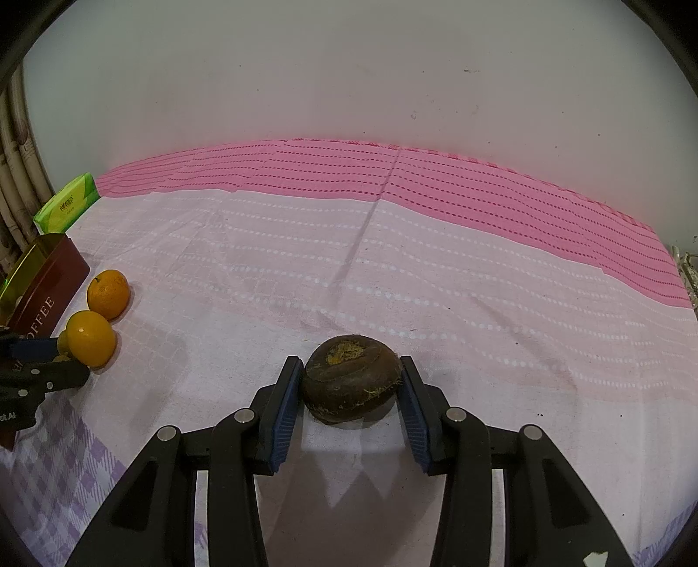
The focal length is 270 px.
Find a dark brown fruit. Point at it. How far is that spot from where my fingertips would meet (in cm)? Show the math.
Where the fingertips would meet: pixel (348, 370), depth ≈ 12.9 cm
Dark brown fruit: pixel (351, 377), depth ≈ 9.5 cm
Forward = object depth - fingertip depth = 9.5 - 12.9 = -3.4 cm
Right of the fingertips ≈ 0.1 cm
Down from the fingertips ≈ -0.7 cm
Straight-line distance = √(forward² + right² + down²) = √((-3.4)² + 0.1² + (-0.7)²) = 3.5 cm
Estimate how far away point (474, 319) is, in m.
0.140
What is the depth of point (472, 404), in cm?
10.9
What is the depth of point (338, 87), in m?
0.260
